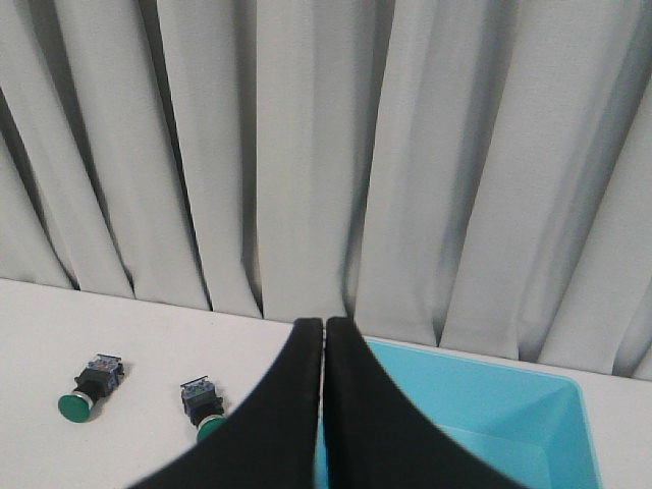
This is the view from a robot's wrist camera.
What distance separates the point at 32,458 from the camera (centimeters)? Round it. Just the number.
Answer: 53
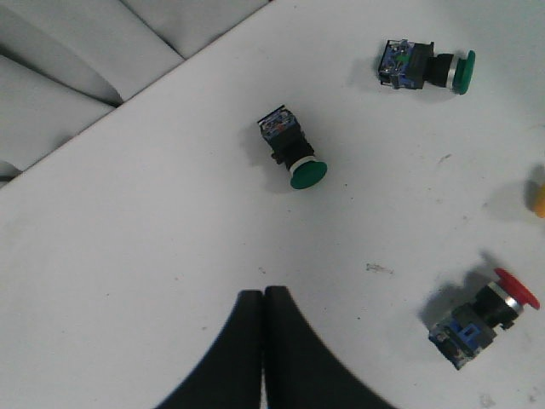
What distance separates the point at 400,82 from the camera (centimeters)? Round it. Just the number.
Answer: 39
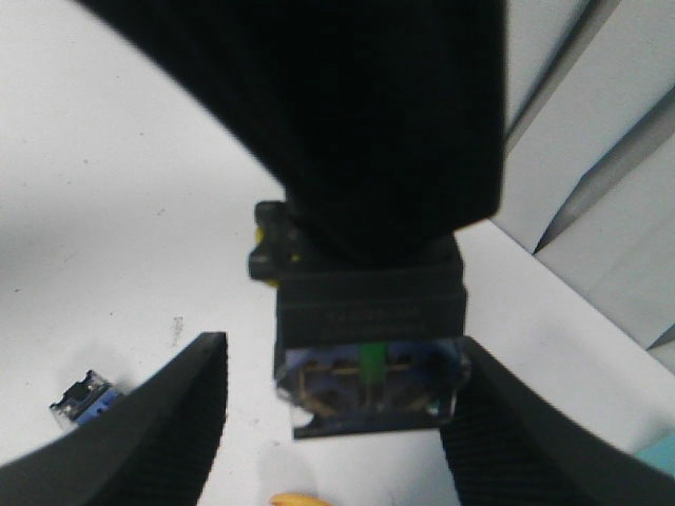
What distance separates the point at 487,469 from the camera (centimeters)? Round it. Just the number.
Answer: 8
